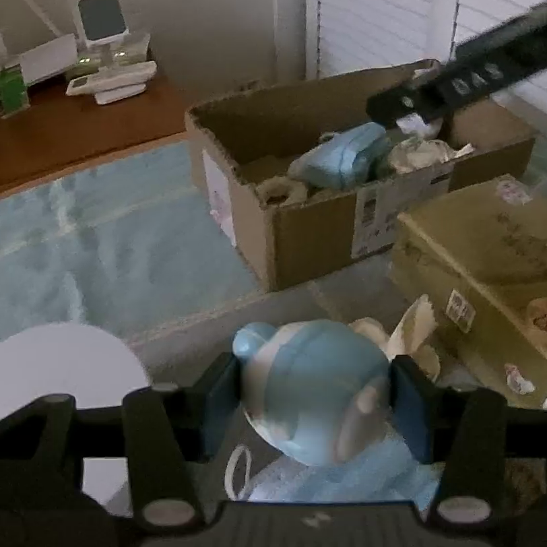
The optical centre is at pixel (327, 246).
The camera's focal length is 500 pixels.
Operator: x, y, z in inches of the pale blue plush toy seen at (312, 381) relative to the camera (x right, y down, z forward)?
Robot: 0.0, 1.4, 4.9
